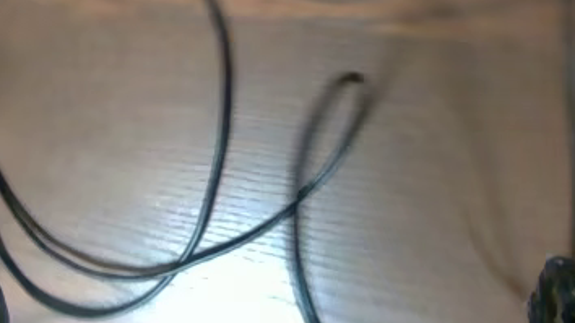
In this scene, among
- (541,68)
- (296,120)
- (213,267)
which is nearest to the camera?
(541,68)

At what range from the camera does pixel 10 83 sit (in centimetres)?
34.3

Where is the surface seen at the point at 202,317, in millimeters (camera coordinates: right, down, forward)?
(-54, 98, 336)

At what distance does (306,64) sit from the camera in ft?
0.980

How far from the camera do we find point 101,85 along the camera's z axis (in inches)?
12.92

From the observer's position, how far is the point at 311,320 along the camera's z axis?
32.0cm

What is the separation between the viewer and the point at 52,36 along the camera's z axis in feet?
1.085

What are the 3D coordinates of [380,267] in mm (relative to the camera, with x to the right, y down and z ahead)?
(52, 59, 307)

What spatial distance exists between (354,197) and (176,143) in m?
0.113

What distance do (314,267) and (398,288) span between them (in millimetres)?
49

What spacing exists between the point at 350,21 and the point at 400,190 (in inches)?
3.84

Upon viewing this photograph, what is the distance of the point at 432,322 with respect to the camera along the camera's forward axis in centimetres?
30.5

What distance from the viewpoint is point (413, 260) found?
302 millimetres

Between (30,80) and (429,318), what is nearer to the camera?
(429,318)

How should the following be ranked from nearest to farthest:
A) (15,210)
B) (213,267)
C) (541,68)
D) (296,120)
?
(541,68), (296,120), (213,267), (15,210)

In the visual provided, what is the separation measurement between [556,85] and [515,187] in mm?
56

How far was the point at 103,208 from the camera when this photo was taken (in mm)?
340

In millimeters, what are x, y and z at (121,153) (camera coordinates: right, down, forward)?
(-107, -5, 332)

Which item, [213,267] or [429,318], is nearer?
[429,318]

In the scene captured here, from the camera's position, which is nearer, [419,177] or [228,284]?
[419,177]

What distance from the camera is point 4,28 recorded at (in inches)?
13.30

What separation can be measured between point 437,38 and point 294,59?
0.256 feet

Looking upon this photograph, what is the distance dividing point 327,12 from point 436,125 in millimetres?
86
